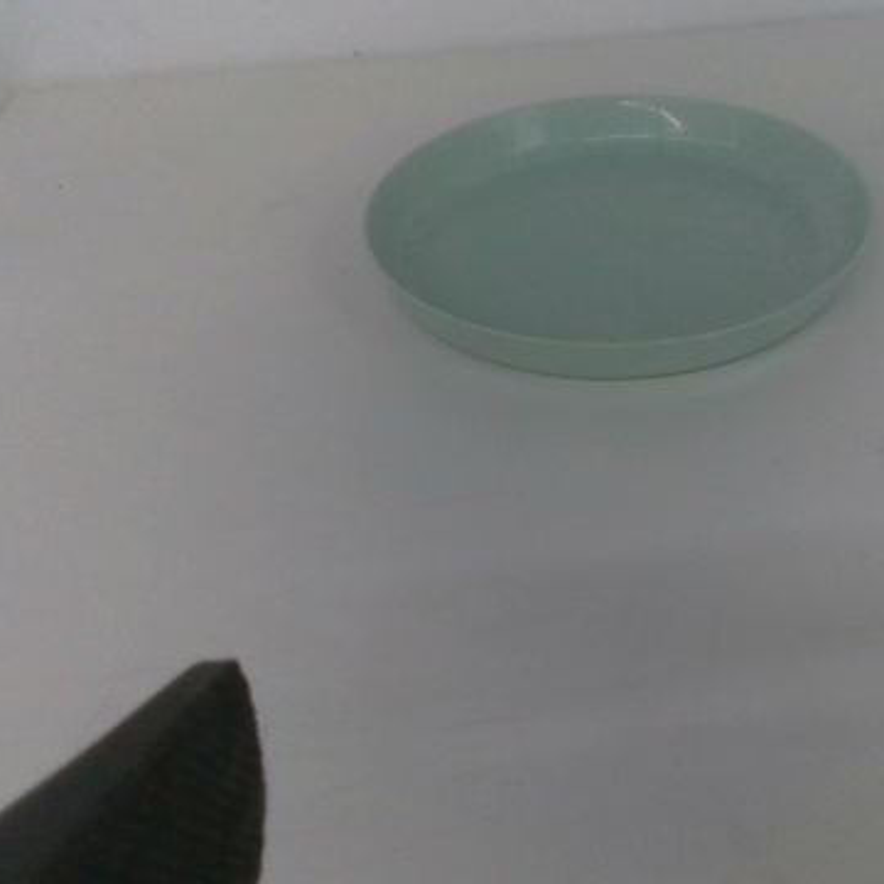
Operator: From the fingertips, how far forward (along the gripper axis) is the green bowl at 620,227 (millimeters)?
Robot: 336 mm
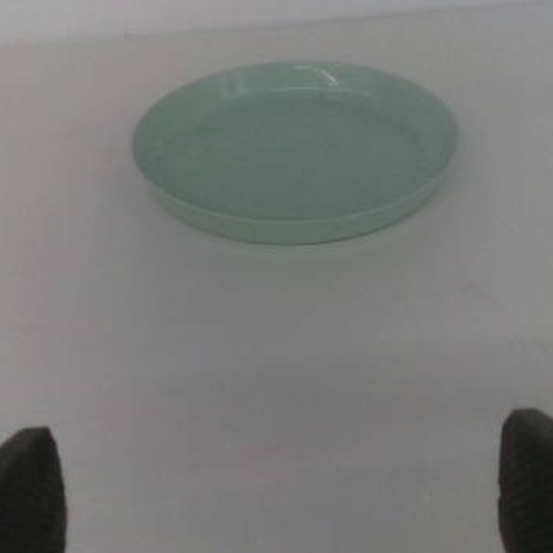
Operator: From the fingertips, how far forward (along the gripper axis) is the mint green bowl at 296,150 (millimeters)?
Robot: 333 mm
